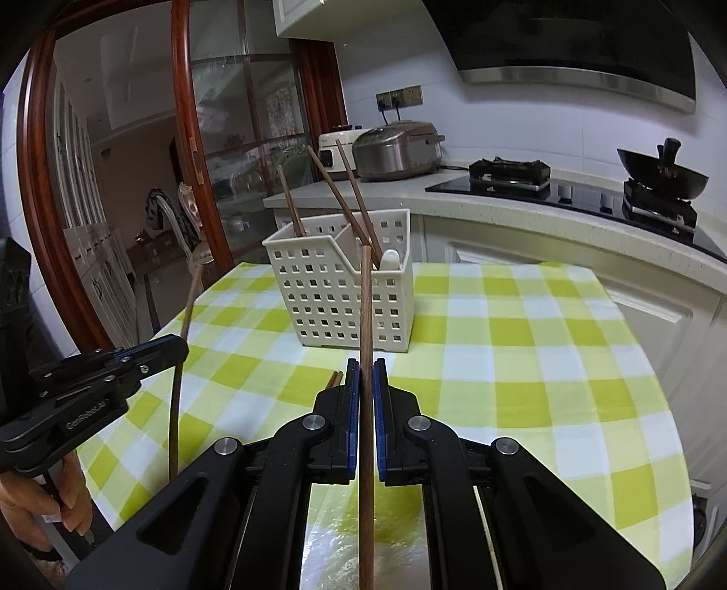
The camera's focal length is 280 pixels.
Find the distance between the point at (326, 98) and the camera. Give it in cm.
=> About 125.5 cm
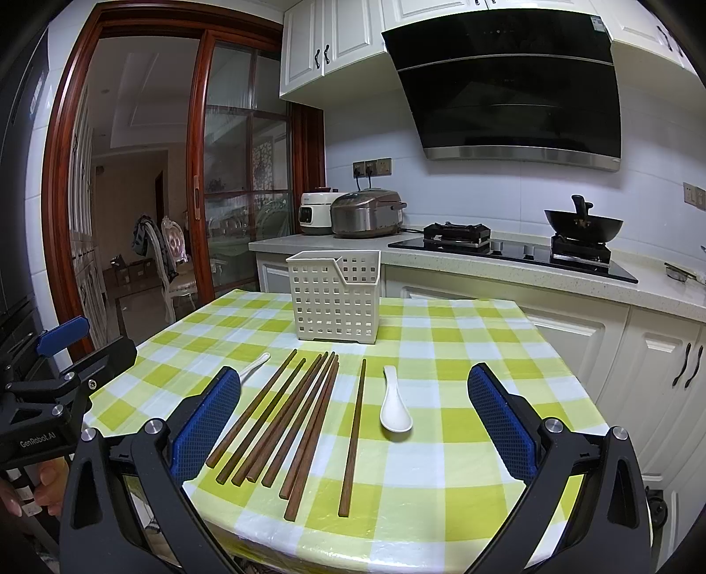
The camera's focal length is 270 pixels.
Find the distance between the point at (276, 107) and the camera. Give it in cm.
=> About 138.0 cm
